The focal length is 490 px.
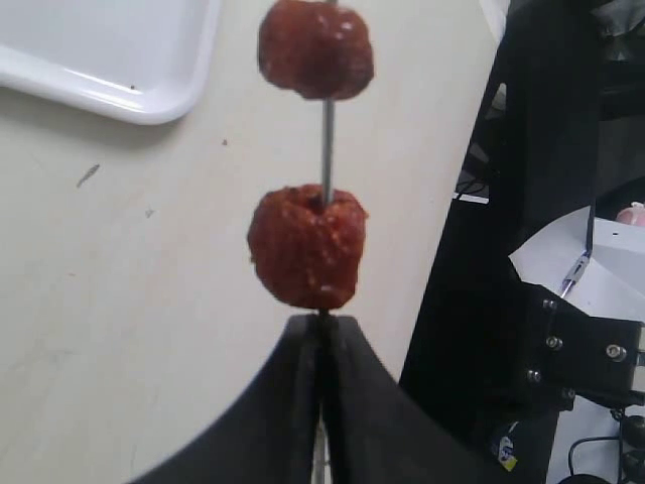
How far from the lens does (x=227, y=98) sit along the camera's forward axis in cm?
26.9

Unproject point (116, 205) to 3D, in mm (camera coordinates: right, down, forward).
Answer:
(-97, -7, 236)

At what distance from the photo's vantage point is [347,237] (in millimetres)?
100

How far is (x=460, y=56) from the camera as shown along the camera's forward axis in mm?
368

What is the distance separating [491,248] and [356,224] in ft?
1.404

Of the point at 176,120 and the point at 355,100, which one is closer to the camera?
the point at 176,120

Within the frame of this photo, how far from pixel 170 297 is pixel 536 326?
0.818 feet

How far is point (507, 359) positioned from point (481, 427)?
0.121 m

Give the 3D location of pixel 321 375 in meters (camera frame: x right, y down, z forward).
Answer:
(0.000, 0.032, 0.103)

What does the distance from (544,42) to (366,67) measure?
0.370 metres

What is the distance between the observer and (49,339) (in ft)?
0.718

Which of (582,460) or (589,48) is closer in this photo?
(589,48)

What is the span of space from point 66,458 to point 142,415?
34mm

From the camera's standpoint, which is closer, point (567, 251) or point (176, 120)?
point (176, 120)

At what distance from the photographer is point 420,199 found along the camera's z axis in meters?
0.339

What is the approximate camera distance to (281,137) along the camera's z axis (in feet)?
0.936

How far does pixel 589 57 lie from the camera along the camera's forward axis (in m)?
0.434

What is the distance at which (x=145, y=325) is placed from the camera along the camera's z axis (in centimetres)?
24.0

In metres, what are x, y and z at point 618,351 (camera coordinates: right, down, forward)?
(0.183, 0.081, 0.308)

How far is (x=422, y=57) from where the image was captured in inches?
13.70

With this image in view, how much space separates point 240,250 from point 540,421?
37.5 centimetres

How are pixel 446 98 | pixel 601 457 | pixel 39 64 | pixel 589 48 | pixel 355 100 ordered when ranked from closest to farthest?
1. pixel 39 64
2. pixel 355 100
3. pixel 446 98
4. pixel 589 48
5. pixel 601 457

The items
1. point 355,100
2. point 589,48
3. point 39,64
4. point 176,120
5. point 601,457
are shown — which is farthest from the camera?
point 601,457
